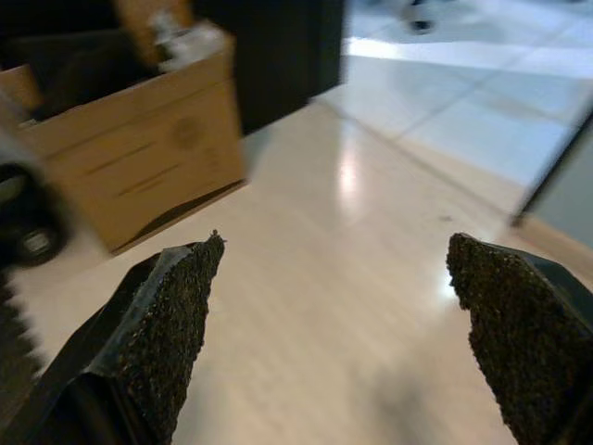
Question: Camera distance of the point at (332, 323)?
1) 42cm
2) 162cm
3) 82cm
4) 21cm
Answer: 3

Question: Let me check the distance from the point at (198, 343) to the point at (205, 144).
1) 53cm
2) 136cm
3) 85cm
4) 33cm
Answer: 3

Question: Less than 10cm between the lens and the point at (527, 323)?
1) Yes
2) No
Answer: 1

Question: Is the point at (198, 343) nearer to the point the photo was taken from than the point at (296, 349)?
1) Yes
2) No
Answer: 1

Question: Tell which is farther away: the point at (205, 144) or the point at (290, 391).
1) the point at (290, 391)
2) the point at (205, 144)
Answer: 2

